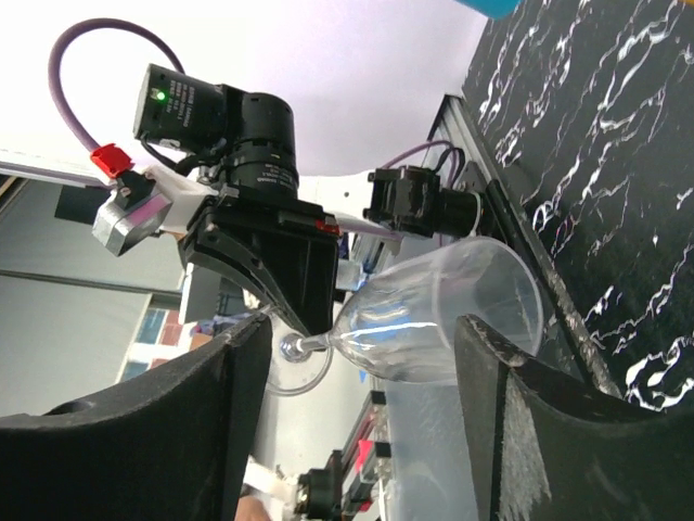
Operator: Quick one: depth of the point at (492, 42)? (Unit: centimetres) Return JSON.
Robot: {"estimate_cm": 66.7}
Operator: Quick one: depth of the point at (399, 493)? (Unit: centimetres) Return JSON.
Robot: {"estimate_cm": 76.9}
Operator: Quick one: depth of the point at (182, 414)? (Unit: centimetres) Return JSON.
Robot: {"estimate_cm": 8.6}
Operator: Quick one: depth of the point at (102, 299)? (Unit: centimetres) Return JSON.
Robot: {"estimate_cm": 316.4}
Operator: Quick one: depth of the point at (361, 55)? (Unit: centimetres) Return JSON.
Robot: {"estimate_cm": 76.4}
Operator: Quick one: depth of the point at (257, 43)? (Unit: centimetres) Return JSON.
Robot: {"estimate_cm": 75.5}
